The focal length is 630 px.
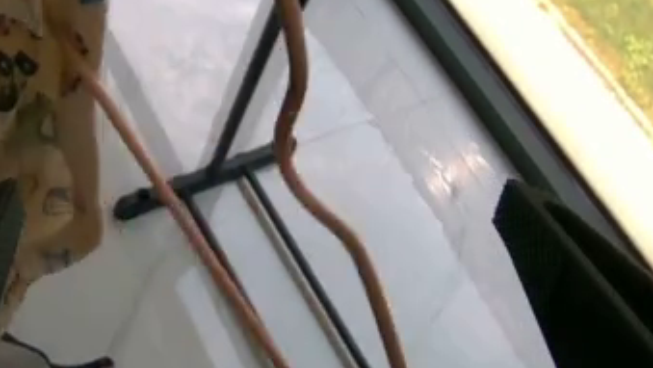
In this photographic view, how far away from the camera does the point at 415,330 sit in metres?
1.171

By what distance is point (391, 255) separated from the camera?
1.223 meters

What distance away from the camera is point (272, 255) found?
3.770ft

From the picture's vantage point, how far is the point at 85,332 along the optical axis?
97.6cm

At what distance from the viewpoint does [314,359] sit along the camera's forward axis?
1.090 m

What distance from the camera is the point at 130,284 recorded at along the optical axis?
3.404ft

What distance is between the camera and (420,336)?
1168mm

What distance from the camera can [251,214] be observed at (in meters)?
1.171
